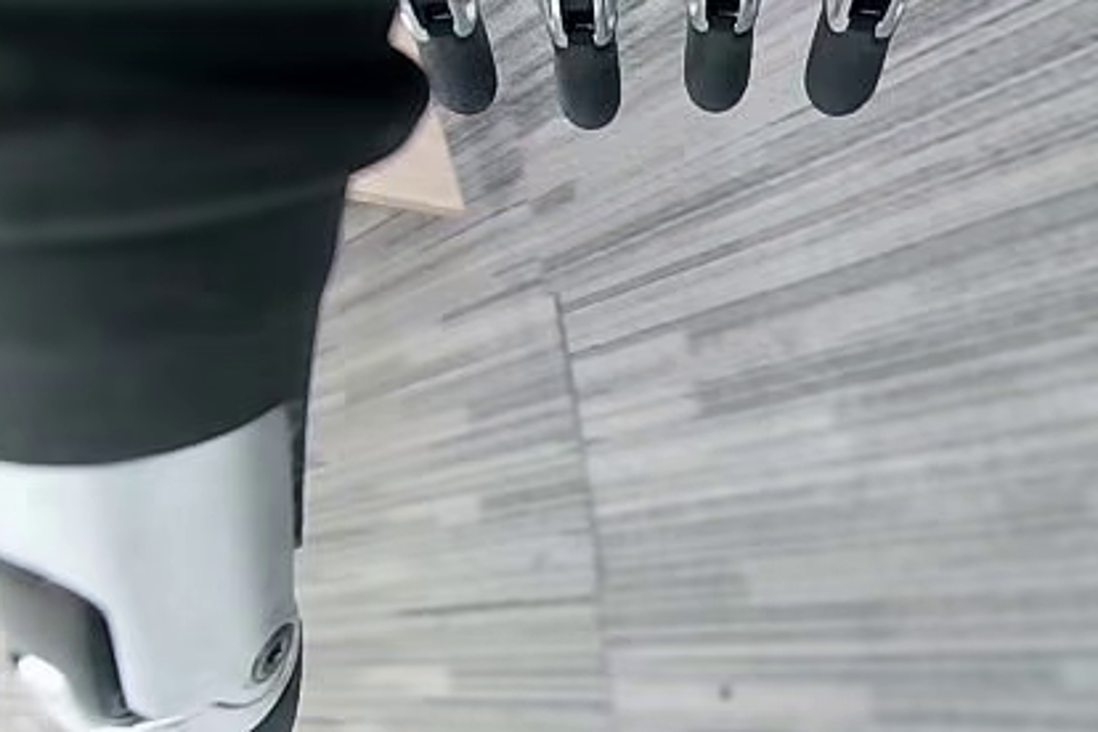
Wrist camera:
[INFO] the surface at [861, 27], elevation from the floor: 50.7 cm
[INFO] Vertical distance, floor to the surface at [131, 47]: 64.0 cm
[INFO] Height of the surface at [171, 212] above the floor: 63.5 cm
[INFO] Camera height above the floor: 66.3 cm
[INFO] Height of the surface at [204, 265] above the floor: 63.0 cm
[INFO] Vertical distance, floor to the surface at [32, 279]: 64.1 cm
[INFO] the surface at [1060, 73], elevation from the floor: 0.0 cm
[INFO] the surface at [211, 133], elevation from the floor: 63.4 cm
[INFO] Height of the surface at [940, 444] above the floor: 0.0 cm
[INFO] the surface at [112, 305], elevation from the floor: 63.5 cm
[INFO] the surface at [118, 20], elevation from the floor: 64.1 cm
